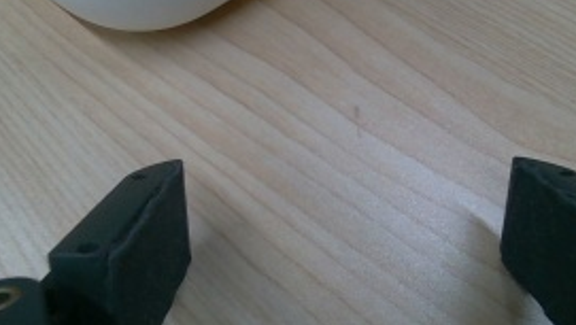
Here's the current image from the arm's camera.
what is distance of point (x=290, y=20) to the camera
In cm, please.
15.1
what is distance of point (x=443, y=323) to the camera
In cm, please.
10.5
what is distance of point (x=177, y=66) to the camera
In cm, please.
14.3
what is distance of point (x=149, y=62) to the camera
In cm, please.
14.4
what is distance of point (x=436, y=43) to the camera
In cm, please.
14.4
